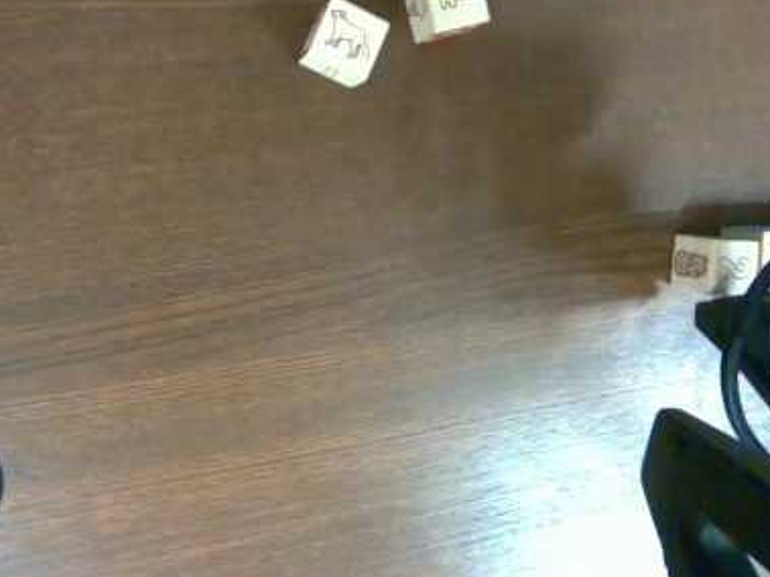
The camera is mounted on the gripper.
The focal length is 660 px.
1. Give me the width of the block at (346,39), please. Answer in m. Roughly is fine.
That'd be about 0.03 m.
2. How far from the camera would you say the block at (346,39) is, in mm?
303 mm from the camera.
